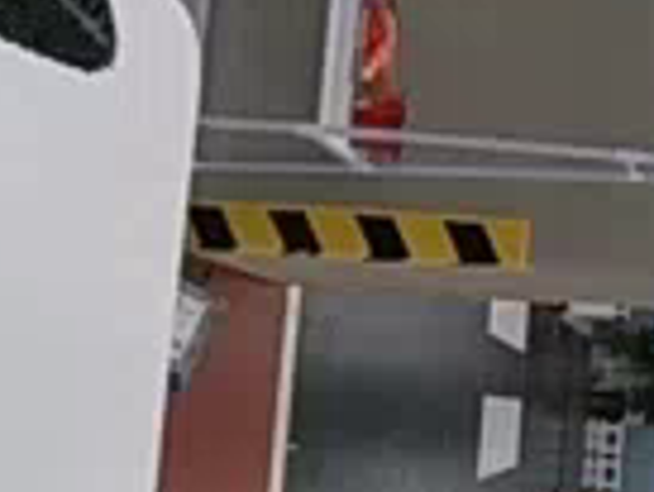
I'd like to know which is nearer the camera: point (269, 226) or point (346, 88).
point (346, 88)
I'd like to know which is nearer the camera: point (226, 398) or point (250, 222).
point (250, 222)
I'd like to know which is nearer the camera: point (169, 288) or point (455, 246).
point (169, 288)
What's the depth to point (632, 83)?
2.06 m
